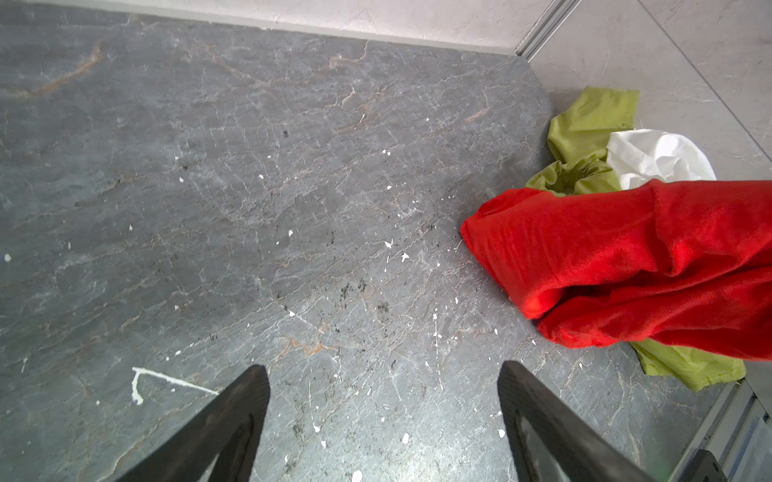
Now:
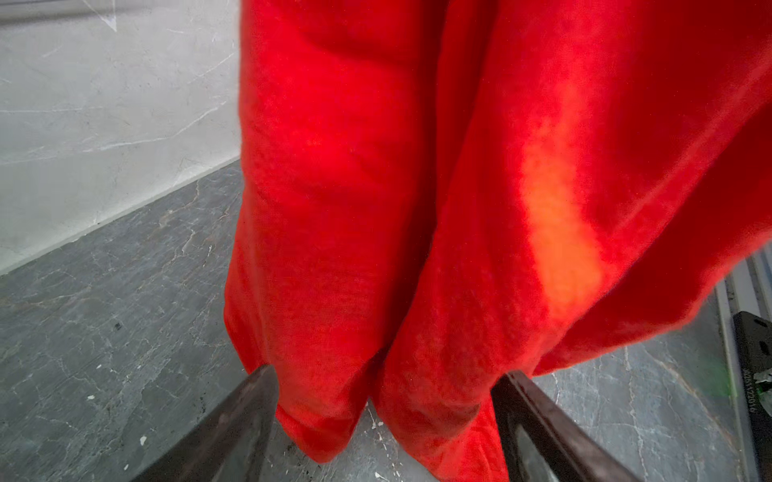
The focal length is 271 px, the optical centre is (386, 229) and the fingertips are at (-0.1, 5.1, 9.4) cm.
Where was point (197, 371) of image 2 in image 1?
[333, 211]
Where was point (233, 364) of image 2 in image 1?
[359, 224]
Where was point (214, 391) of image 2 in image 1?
[341, 233]
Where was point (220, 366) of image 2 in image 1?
[349, 219]
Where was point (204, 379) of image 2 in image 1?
[336, 220]
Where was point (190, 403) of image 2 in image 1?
[324, 231]
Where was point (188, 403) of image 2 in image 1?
[323, 229]
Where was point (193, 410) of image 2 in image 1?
[326, 237]
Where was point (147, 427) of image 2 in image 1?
[294, 226]
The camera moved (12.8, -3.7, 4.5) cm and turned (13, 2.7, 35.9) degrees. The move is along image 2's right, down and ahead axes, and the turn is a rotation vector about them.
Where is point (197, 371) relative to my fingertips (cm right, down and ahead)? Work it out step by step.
Match in image 1: (333, 211)
Lens distortion: small
With the camera's turn undone = (333, 211) rotated by (-13, -2.7, -35.9) degrees = (338, 309)
Shift in x = 338 − 197 = 141 px
Pixels from centre = 338 − 386 = -48 px
Depth = (focal length × move right − pixels from centre × move ahead) / shift = (271 × 12.8 − (-48) × 4.5) / 141 = (3468.8 − (-216)) / 141 = 3684.8 / 141 = 26.1 cm
Right of the camera ≈ -18.2 cm
Down from the camera ≈ 13.0 cm
From the fingertips = (right, down, depth) − fingertips = (-18.2, 13.0, 26.1) − (-0.1, 5.1, 9.4) = (-18.1, 7.9, 16.7) cm
Between the fingers? no
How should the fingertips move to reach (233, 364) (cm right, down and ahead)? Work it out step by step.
Match in image 1: (359, 224)
Lens distortion: small
With the camera's turn undone = (359, 224) rotated by (-13, -2.7, -35.9) degrees = (367, 304)
Shift in x = 367 − 233 = 134 px
Pixels from centre = 367 − 386 = -19 px
Depth = (focal length × move right − pixels from centre × move ahead) / shift = (271 × 12.8 − (-19) × 4.5) / 134 = (3468.8 − (-85.5)) / 134 = 3554.3 / 134 = 26.5 cm
Right of the camera ≈ -15.0 cm
Down from the camera ≈ 12.4 cm
From the fingertips = (right, down, depth) − fingertips = (-15.0, 12.4, 26.5) − (-0.1, 5.1, 9.4) = (-14.9, 7.3, 17.1) cm
Between the fingers? no
